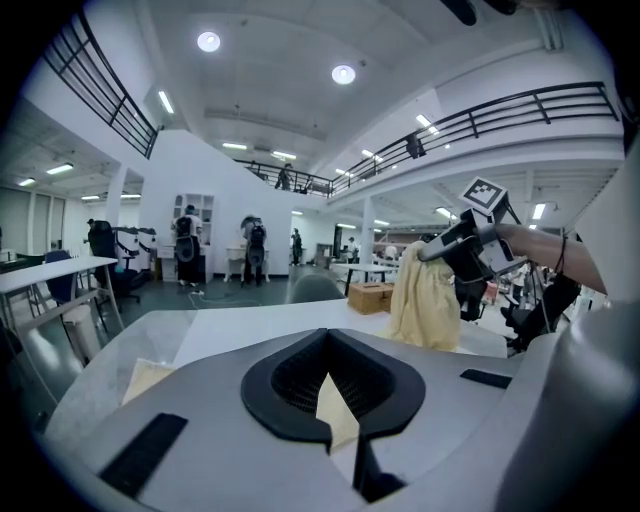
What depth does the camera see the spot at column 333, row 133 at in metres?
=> 5.53
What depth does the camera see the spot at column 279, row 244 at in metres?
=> 3.83
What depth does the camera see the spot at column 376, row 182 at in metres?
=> 3.41
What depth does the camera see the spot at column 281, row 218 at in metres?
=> 3.80
